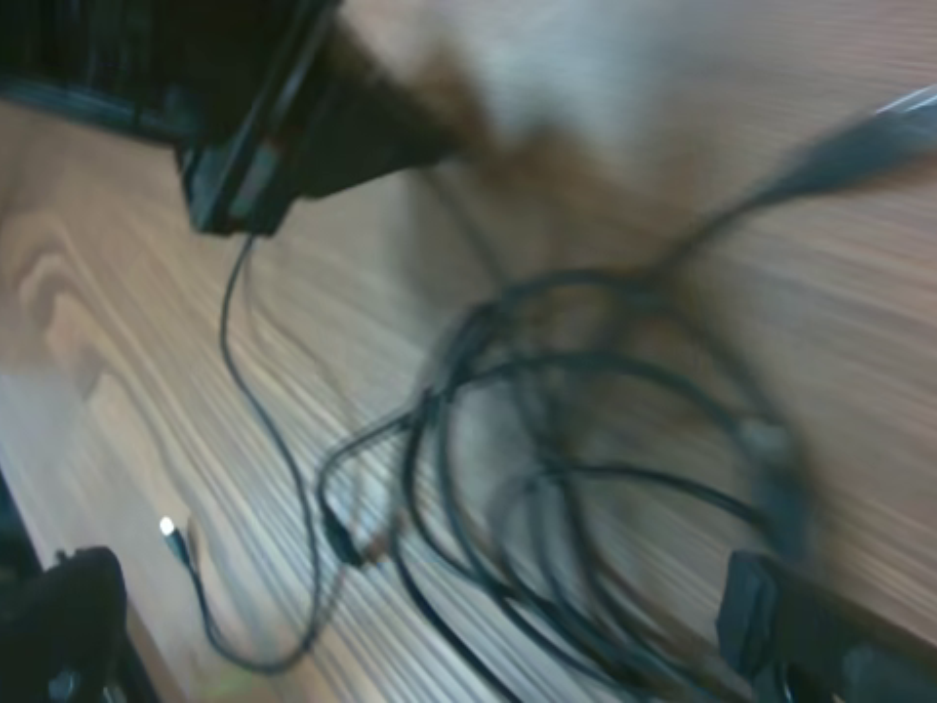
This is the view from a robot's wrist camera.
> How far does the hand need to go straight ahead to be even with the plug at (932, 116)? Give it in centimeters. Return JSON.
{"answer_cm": 10.8}
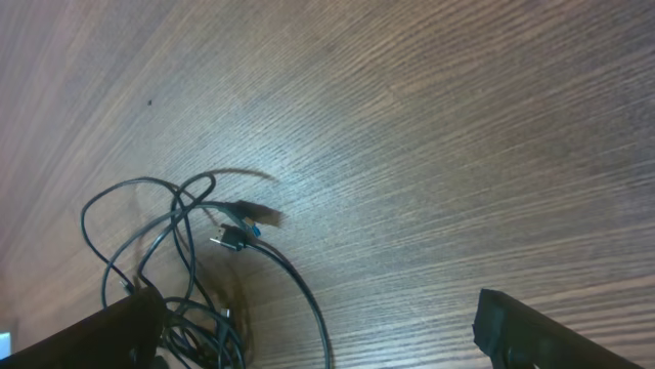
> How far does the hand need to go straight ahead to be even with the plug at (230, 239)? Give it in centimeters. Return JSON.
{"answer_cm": 14.7}
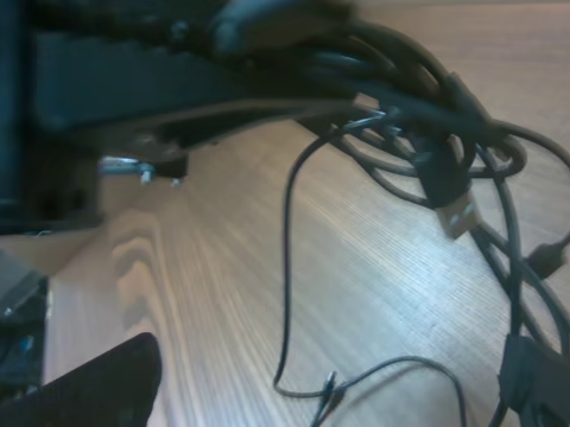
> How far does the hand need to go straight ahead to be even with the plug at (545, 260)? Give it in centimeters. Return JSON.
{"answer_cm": 16.6}
